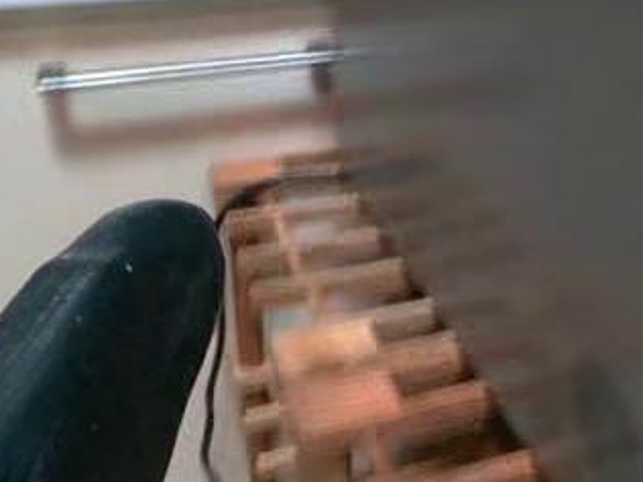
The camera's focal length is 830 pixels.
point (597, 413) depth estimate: 0.290 m
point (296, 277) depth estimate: 0.501 m
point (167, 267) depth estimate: 0.086 m
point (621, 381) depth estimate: 0.269 m
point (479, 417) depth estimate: 0.377 m
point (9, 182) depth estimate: 0.573 m
